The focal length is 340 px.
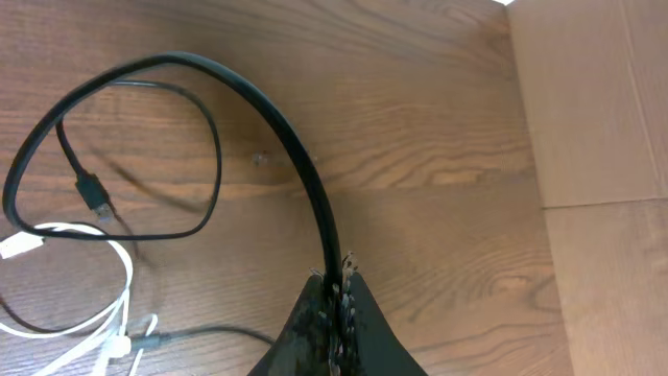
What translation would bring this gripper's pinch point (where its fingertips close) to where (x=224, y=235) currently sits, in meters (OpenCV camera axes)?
(-0.110, 0.016, 0.258)

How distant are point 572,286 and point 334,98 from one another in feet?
1.781

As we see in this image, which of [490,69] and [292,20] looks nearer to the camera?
[292,20]

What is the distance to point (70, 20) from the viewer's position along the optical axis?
317mm

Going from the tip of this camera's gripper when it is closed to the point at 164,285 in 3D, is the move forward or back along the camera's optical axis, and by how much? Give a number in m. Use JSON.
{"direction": "forward", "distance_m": 0.225}

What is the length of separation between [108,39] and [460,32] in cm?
54.0

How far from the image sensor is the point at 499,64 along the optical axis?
64.0 cm

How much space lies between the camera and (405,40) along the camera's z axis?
528 millimetres

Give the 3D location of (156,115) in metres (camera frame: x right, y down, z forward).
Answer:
(-0.176, -0.072, 0.340)

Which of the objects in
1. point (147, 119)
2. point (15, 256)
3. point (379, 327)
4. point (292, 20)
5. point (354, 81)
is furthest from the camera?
point (354, 81)

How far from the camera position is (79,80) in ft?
1.026

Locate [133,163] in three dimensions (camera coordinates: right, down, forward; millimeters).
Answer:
(-190, -22, 323)

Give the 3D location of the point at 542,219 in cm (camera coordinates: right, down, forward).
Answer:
(39.3, 6.2, 62.5)

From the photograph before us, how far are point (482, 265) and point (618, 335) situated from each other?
0.856ft

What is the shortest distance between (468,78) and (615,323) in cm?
47.1

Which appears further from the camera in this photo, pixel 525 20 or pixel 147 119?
pixel 525 20

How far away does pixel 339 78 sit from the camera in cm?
45.6

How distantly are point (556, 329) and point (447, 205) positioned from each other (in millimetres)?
327

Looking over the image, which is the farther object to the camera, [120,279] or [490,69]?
[490,69]

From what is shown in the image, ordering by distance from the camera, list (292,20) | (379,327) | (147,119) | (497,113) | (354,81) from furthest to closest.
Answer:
(497,113), (354,81), (292,20), (147,119), (379,327)

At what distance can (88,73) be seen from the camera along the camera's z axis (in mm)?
317

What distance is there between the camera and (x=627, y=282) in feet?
1.741

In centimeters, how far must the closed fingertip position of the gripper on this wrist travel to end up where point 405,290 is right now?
38.4

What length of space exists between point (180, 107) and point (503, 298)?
1.778 feet

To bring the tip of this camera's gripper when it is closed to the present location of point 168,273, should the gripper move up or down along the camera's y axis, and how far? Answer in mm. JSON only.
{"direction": "down", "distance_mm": 48}

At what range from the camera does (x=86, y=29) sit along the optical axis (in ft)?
1.056

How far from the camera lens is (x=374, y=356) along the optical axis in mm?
60
